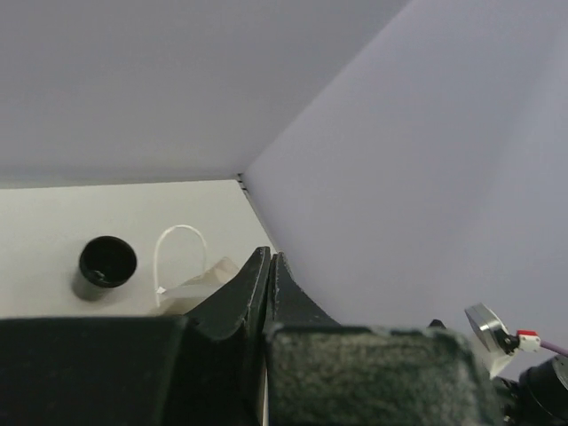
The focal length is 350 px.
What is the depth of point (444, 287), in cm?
84.0
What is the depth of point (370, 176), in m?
0.921
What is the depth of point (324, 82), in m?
0.936
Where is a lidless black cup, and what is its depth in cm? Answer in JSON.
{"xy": [107, 259], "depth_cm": 62.3}
